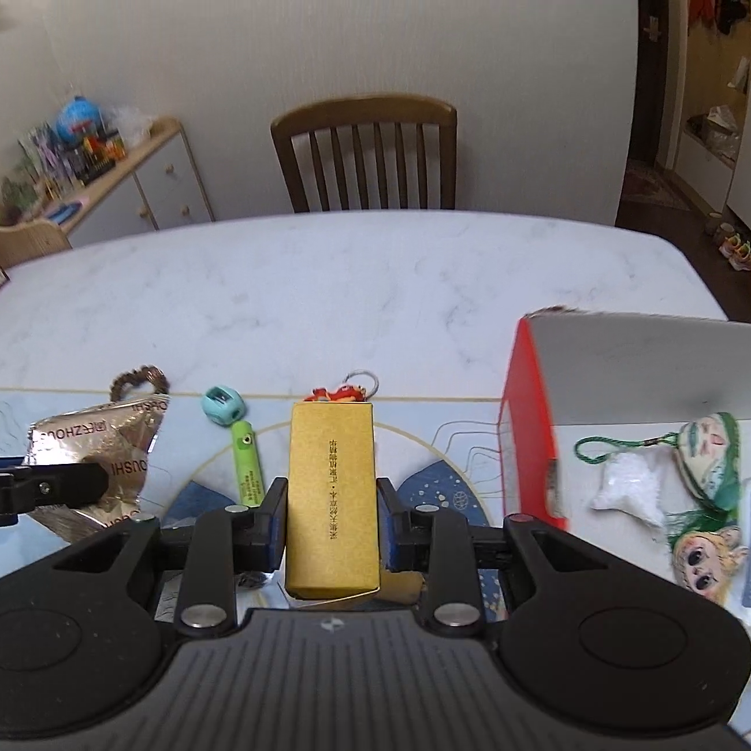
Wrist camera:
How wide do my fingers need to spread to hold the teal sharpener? ~3.3cm
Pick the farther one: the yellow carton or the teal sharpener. the teal sharpener
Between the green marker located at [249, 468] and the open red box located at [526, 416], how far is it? ~19.1cm
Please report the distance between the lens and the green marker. ~30.4cm
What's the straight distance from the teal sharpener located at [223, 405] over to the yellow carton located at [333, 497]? ~23.1cm
